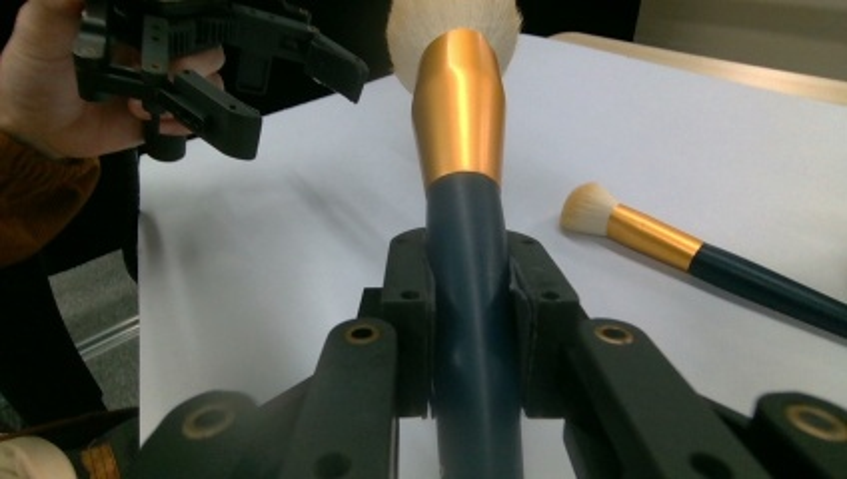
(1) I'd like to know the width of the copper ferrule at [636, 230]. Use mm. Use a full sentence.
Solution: The width of the copper ferrule at [636, 230] is 18 millimeters.
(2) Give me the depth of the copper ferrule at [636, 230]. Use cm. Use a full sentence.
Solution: The copper ferrule at [636, 230] is at a depth of 23.1 centimeters.
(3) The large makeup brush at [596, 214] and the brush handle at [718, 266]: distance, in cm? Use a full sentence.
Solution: The estimated distance from the brush handle at [718, 266] to the large makeup brush at [596, 214] is 6.3 centimeters.
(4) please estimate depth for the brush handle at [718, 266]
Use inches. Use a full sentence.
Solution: The brush handle at [718, 266] is at a depth of 8.1 inches.
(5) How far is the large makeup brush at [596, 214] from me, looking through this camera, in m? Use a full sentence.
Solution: The range from the camera to the large makeup brush at [596, 214] is 0.242 meters.
